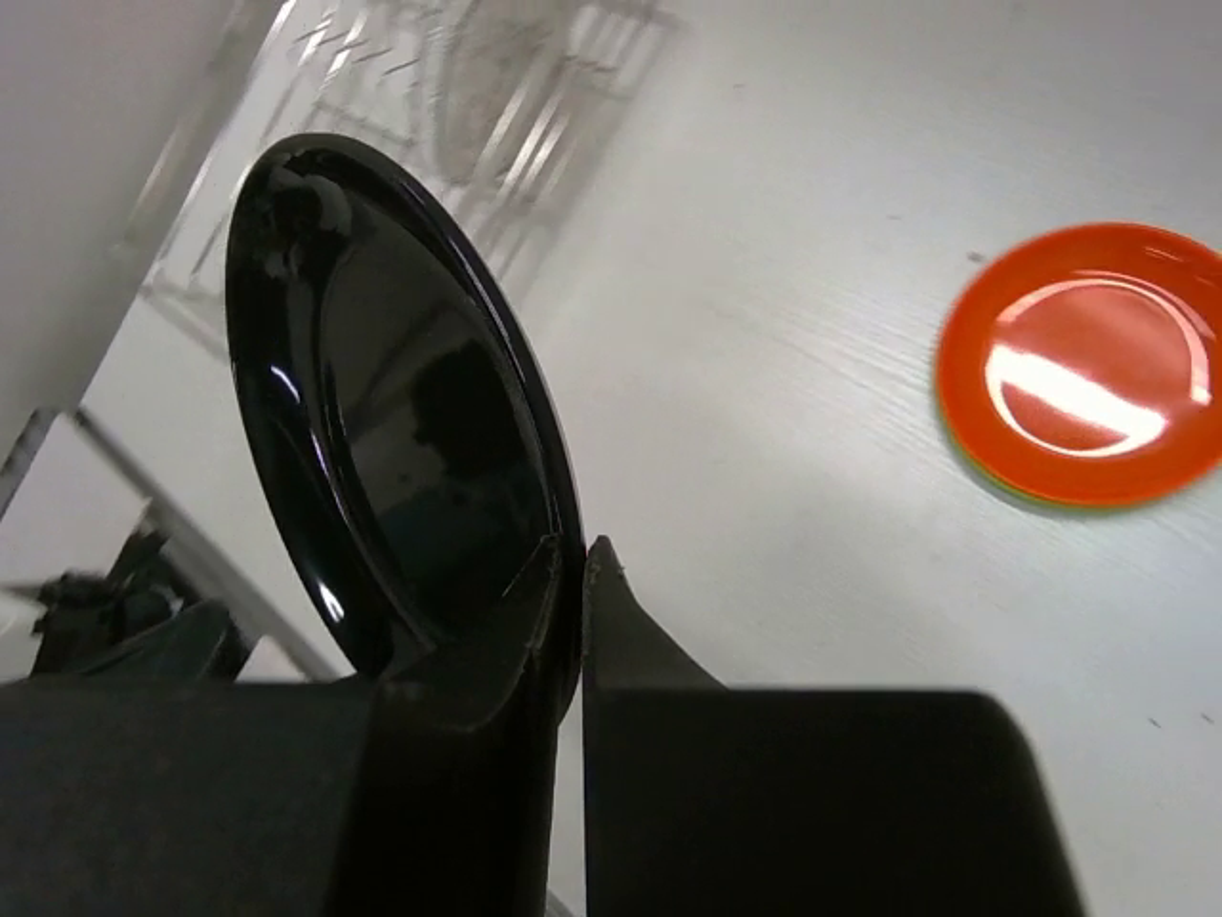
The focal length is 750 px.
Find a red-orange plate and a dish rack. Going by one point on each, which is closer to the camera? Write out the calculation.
Red-orange plate: pixel (1079, 358), depth: about 40.6 cm
Dish rack: pixel (340, 65), depth: about 69.5 cm
Compare the depths: 40.6 < 69.5
Answer: red-orange plate
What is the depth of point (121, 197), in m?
0.752
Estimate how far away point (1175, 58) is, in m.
0.413
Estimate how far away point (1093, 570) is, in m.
0.392
